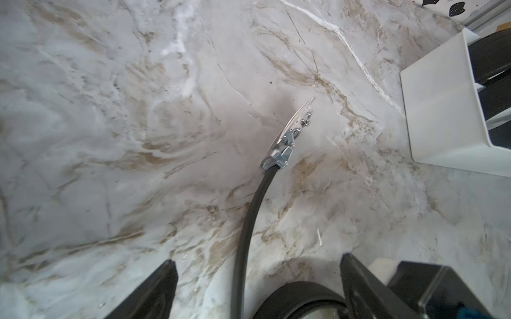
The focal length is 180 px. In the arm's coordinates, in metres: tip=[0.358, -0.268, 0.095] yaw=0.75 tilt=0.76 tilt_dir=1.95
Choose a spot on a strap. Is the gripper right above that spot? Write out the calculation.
Strap: at (246, 221)
Where the gripper would land: (224, 242)
Gap right in the picture ≈ 0.020 m
Gap up in the picture ≈ 0.018 m
Picture right, in the arm's axes = (cos(yaw), sin(yaw)) = (cos(0.75), sin(0.75)) = (0.732, 0.682)
Picture up, in the arm's axes = (-sin(yaw), cos(yaw)) = (-0.682, 0.732)
Move = gap right × picture right + gap up × picture up = 0.020 × (0.732, 0.682) + 0.018 × (-0.682, 0.732) = (0.002, 0.027) m
New position = tip + move = (0.358, -0.268) + (0.002, 0.027) = (0.360, -0.241) m
Length of the move = √(0.002² + 0.027²) = 0.027 m
Lined up (within 0.02 m)? 0.027 ≥ 0.02, so no
